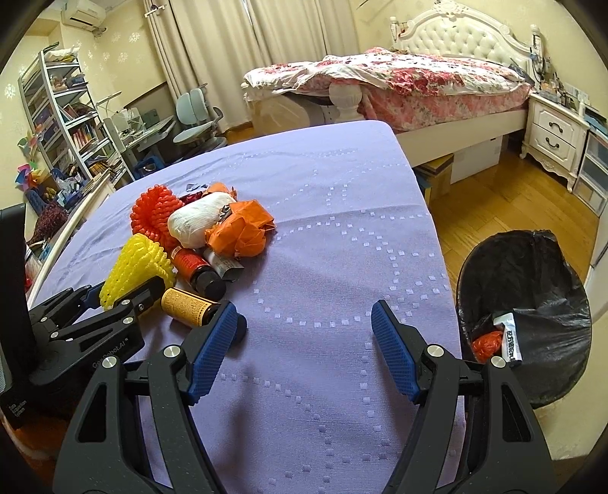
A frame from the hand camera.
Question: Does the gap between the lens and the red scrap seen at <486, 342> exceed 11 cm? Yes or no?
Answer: Yes

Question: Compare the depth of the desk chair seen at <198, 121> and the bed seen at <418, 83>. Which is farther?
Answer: desk chair

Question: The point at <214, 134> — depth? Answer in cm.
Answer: 247.6

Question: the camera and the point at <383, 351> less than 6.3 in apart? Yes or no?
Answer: Yes

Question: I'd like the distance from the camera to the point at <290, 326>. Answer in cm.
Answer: 13.7

